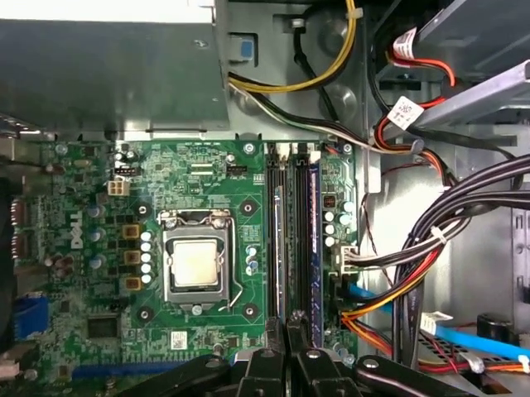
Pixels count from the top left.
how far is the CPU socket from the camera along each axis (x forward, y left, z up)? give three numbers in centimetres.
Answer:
[23.2, 4.5, -2.5]
